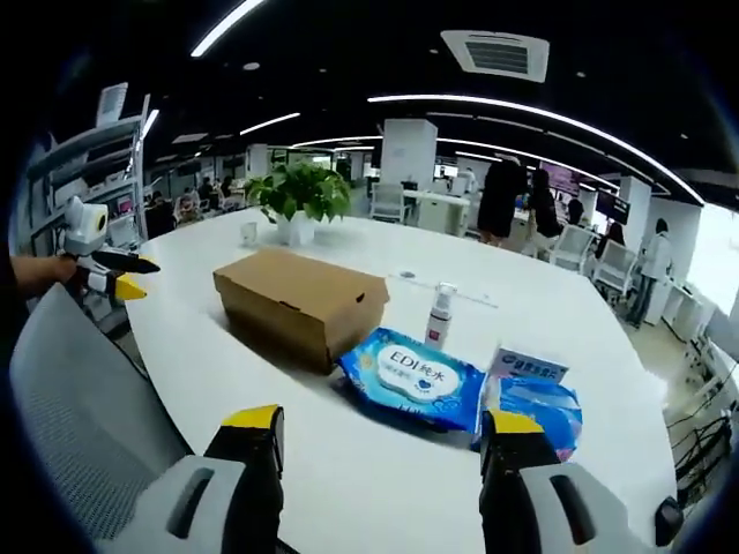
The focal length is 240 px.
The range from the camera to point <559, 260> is 194 centimetres.
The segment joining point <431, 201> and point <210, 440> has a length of 337 centimetres.
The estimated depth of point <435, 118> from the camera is 468 centimetres.
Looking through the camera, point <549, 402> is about 21 centimetres away.
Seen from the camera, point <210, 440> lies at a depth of 20 centimetres.
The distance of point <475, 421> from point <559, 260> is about 244 centimetres.
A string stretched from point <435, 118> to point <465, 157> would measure 137 centimetres.
